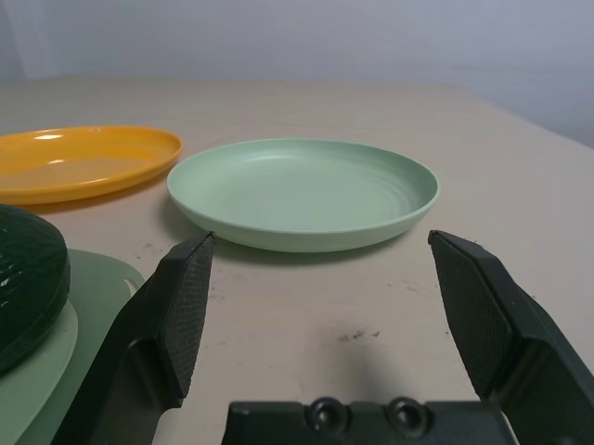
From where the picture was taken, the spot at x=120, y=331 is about 8 centimeters away.
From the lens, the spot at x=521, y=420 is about 8 centimeters away.
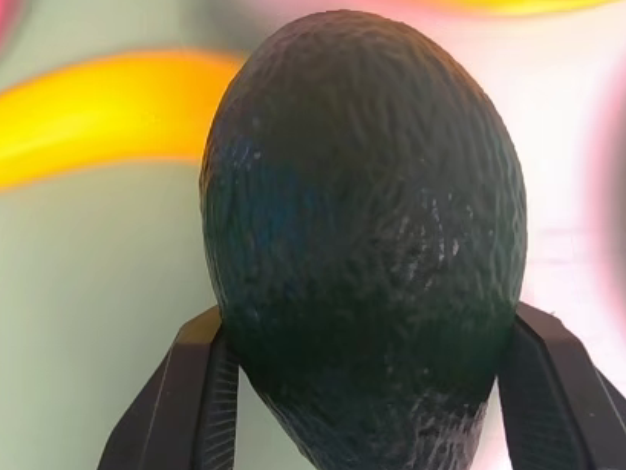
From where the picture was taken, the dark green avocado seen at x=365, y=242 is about 9 centimeters away.
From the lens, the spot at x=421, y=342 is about 10 centimeters away.
